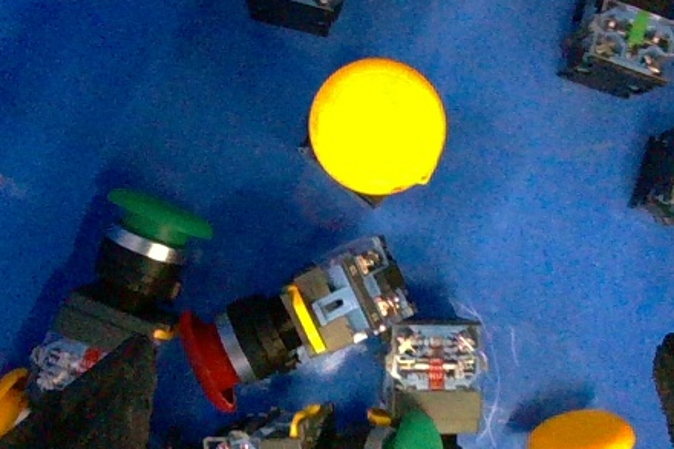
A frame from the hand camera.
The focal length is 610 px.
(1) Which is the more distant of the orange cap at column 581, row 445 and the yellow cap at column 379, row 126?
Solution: The orange cap, I'd say.
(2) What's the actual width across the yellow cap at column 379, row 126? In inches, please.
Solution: I'd say 1.4 in.
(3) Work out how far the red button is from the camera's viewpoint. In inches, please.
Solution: Somewhere near 7.5 in.
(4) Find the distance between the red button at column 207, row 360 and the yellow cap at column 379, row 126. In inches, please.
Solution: I'd say 3.6 in.
